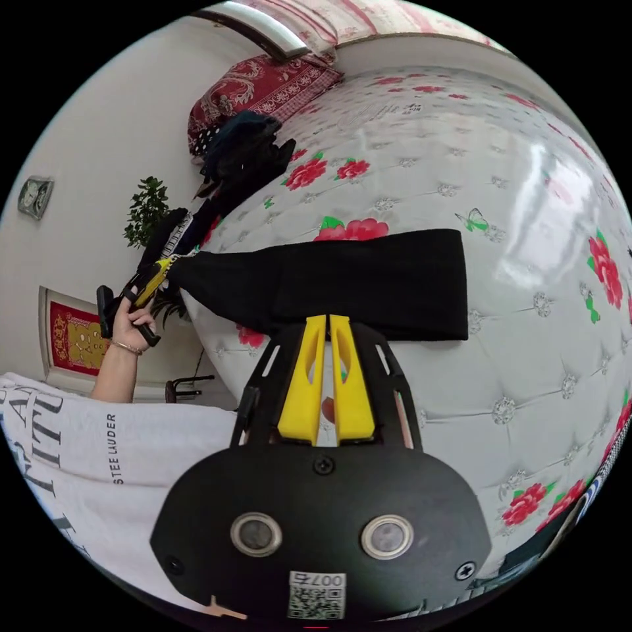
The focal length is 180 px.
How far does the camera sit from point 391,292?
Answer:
10.2 inches
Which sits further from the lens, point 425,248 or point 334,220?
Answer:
Point 334,220
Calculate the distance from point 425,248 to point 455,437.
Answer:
10.7 inches
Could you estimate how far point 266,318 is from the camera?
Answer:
14.4 inches
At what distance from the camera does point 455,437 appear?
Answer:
6.8 inches
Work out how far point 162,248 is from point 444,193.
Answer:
40.3 inches
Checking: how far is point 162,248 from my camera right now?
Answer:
24.7 inches
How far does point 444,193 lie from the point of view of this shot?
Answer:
9.7 inches
